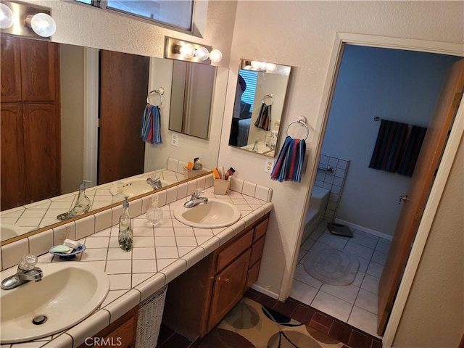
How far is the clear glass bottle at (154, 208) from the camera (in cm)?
199.9
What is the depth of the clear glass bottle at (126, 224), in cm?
167.8
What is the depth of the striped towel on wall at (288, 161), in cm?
235.0
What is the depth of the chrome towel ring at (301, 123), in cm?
235.7
